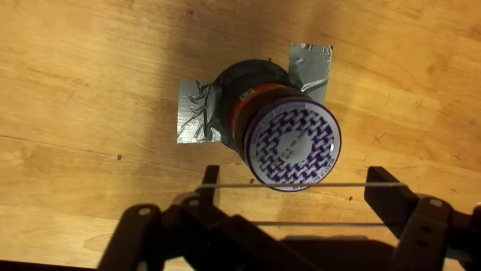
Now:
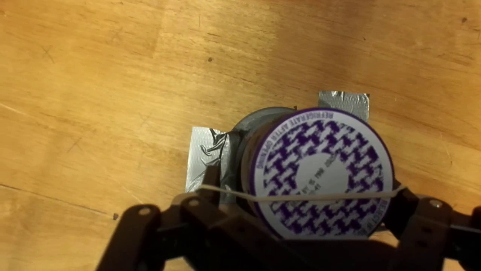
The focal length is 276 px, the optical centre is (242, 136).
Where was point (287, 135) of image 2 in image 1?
[272, 120]
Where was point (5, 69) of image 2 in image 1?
out of view
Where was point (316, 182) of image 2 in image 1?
[290, 149]
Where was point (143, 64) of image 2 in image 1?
[124, 17]
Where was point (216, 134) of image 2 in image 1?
[201, 85]
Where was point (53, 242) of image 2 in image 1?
[69, 180]
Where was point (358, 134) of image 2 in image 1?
[321, 117]
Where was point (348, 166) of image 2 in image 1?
[312, 138]
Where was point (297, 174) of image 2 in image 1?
[278, 145]
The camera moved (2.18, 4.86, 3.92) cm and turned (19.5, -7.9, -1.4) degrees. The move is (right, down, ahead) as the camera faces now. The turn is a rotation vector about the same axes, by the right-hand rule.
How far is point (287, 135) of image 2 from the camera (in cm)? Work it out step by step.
In image 1: (272, 120)
Lens distortion: small
Without the rotation = (272, 120) rotated by (-19.5, 7.9, 1.4) degrees = (313, 218)
Parallax in y = 218 - 135 = 83 px
Pixels from centre = 218 - 136 = 82 px
Depth = (focal length * move down - pixels from centre * move ahead) / parallax = (276 * 4.86 - 82 * 3.92) / 83 = (1341.36 - 321.44) / 83 = 1019.92 / 83 = 12.3 cm
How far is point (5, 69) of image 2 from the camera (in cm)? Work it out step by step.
In image 1: out of view, so can't triangulate
Estimated depth: about 25.5 cm
